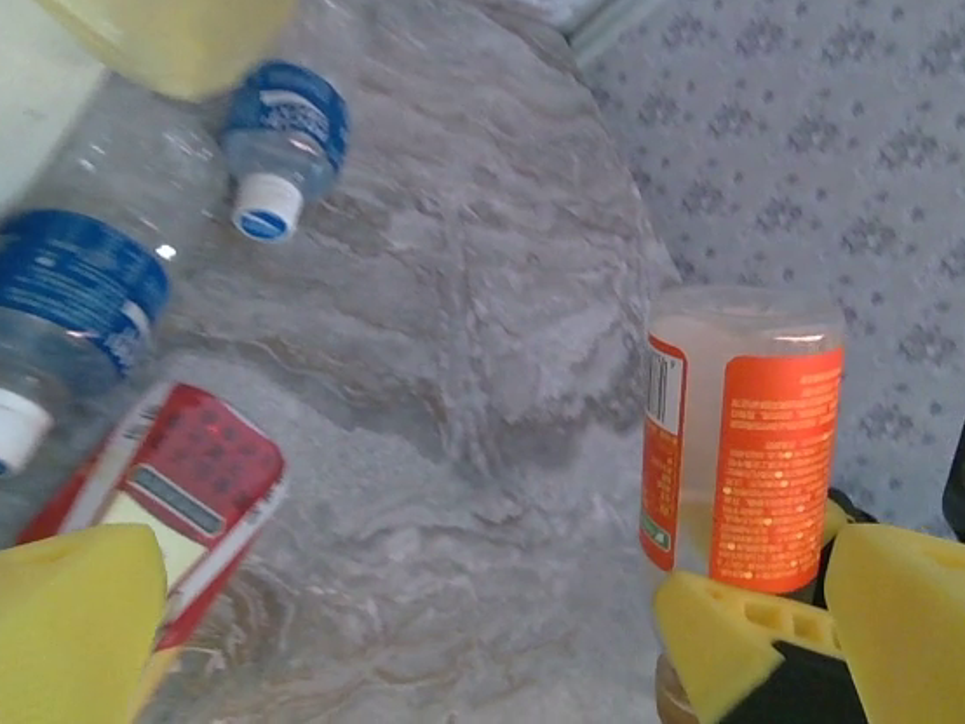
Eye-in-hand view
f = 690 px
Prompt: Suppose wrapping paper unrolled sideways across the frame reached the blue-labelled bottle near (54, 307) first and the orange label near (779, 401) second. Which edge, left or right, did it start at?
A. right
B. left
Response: B.

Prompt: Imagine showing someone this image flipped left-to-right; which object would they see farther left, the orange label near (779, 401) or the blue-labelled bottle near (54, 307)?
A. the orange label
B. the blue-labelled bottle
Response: A.

